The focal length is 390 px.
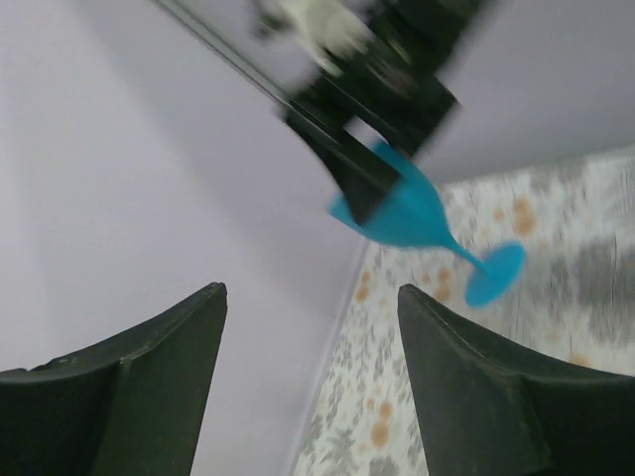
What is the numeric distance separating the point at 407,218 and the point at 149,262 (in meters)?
0.489

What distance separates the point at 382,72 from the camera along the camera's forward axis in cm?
24.6

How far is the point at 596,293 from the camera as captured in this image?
1.676ft

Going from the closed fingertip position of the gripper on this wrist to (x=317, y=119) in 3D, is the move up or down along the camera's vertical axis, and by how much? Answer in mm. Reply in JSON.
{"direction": "up", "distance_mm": 102}

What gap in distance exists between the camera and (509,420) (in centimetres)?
6.5

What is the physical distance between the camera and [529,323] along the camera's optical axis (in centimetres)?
55.7

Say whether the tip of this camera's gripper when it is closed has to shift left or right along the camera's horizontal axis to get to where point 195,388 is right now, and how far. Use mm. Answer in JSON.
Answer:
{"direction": "left", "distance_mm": 33}

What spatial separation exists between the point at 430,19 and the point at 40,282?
608 millimetres

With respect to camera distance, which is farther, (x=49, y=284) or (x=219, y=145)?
(x=219, y=145)

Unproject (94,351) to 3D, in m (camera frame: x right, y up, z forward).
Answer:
(-0.050, -0.024, 0.084)

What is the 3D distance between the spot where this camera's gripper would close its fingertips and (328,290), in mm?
739

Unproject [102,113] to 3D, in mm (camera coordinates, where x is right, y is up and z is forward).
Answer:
(-353, 210, 619)

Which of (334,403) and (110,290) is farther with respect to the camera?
(334,403)

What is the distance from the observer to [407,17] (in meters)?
0.216

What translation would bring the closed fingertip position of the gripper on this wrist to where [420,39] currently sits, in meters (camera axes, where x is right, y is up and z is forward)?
(0.061, 0.136, 0.072)

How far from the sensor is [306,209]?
0.857 metres

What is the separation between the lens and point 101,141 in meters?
0.616

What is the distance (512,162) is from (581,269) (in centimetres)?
27.0

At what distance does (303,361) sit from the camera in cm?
82.7

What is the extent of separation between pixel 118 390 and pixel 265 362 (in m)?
0.735

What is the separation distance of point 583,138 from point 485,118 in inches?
6.30

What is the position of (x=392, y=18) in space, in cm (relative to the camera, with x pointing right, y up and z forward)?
(4.2, 13.1, 22.3)

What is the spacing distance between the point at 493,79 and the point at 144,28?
59.8cm

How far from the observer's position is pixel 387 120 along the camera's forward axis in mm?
258

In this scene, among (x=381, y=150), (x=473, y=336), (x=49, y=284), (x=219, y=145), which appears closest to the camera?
(x=473, y=336)

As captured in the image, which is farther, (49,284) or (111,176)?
(111,176)

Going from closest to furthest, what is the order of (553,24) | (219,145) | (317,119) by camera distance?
(317,119)
(553,24)
(219,145)
